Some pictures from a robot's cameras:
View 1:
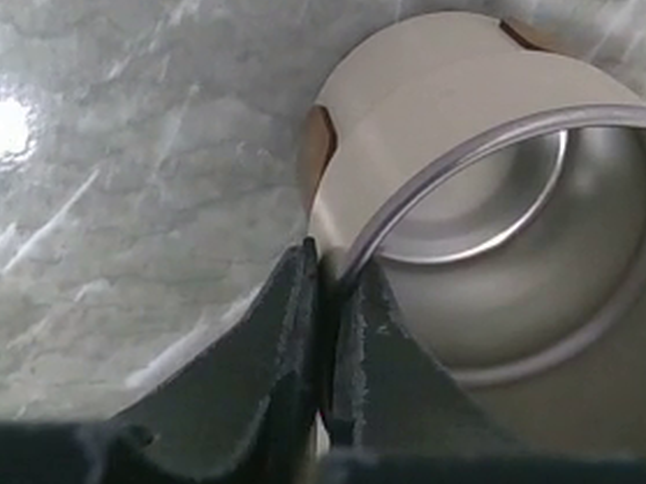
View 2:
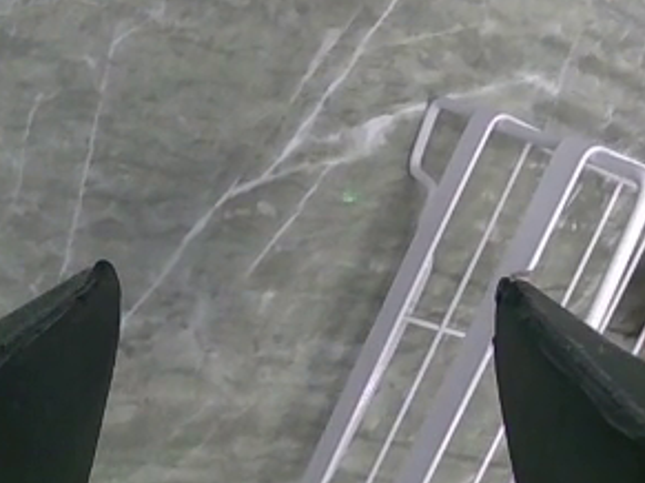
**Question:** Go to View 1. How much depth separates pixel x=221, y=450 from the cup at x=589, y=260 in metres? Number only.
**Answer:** 0.107

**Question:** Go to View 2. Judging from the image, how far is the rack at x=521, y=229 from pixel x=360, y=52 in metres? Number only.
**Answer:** 0.111

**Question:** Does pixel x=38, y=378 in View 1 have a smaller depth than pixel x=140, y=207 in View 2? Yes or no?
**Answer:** yes

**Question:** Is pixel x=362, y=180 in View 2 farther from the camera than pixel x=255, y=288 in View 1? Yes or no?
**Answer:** yes

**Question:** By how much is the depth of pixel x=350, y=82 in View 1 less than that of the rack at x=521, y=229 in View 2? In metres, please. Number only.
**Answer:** 0.097

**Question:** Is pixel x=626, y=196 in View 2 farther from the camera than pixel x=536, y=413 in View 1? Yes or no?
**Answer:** yes

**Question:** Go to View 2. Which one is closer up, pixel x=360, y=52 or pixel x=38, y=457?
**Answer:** pixel x=38, y=457

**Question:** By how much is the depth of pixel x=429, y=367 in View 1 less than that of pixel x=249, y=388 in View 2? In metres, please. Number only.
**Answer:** 0.285

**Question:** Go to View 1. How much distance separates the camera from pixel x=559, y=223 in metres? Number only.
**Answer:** 0.185

